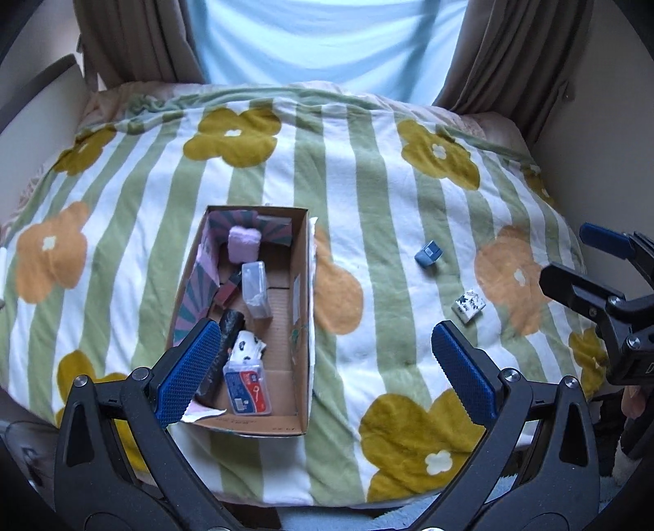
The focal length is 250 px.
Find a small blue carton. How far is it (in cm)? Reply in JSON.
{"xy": [430, 253], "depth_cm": 45.4}
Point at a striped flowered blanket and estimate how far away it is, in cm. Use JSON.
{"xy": [482, 187], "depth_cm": 57.0}
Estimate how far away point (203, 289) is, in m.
0.336
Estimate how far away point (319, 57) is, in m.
0.798
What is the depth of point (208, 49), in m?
0.675
